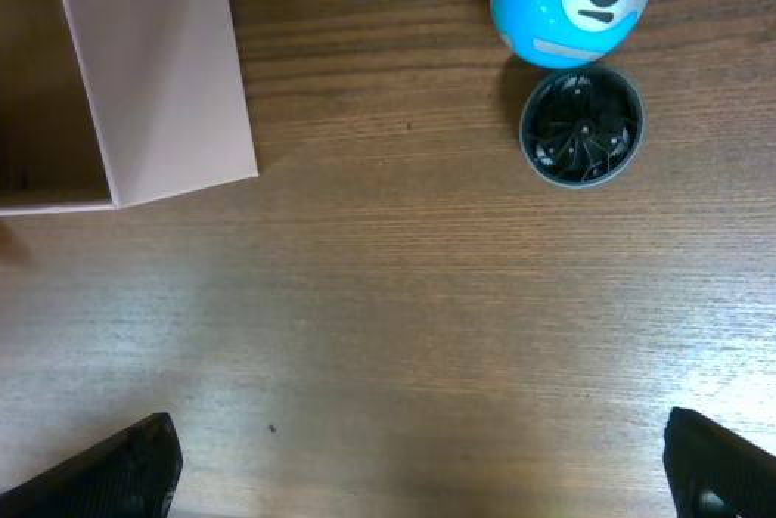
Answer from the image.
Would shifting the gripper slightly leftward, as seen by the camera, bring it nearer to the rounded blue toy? no
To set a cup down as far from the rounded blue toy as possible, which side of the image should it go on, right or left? left
